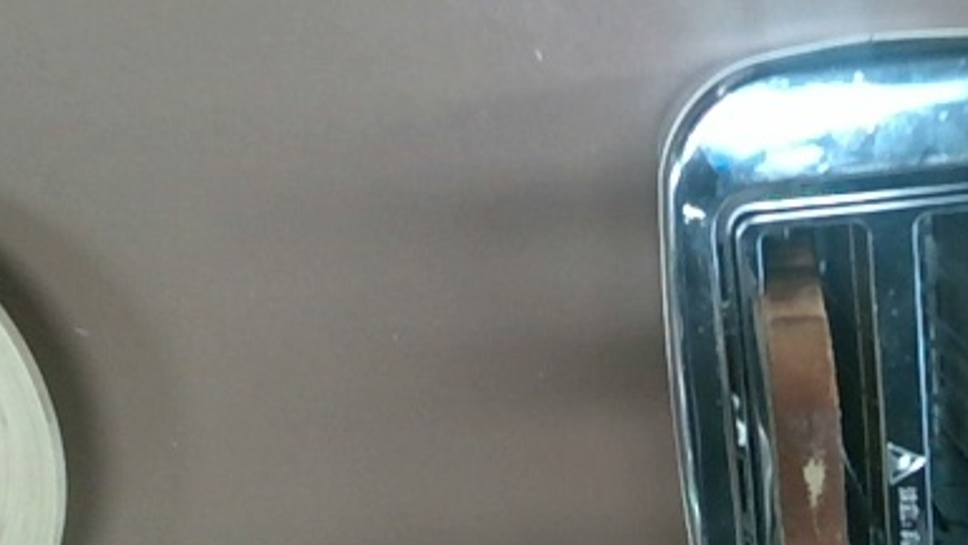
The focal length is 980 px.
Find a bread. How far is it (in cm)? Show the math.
Pixel: (812, 437)
Opposite edges: (772, 446), (840, 439)
Size in pixels = √((840 − 772)² + (446 − 439)²) = 68 px
True size ≈ 2.2 cm
Distance = focal length × true size / size in pixels = 980 × 2.2 / 68 = 31.7 cm
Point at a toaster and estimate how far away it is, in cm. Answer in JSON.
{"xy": [891, 122], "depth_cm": 31.9}
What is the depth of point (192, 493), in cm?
54.8
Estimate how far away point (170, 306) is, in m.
0.53
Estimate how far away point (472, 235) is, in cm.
51.8
